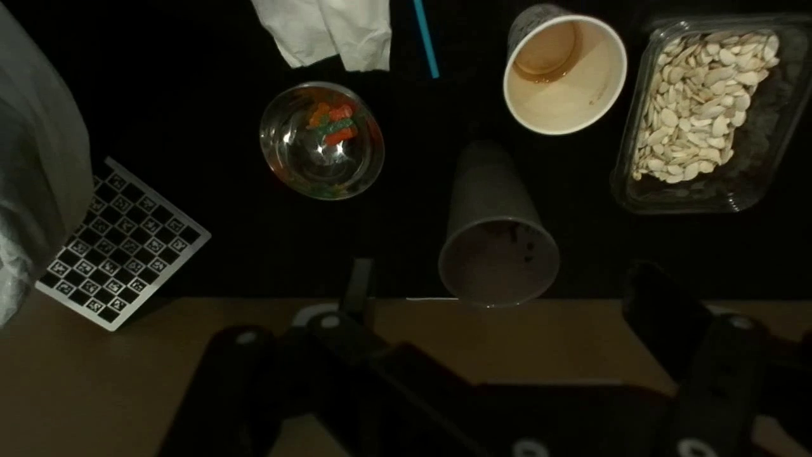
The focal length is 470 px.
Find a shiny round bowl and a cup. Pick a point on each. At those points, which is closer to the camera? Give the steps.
Shiny round bowl: pixel (320, 131), depth ≈ 48.3 cm
Cup: pixel (497, 264), depth ≈ 42.7 cm
Compare the depths: 42.7 < 48.3
Closer to the camera: cup
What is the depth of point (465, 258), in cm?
42.3
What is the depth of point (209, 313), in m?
0.648
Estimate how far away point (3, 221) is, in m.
0.248
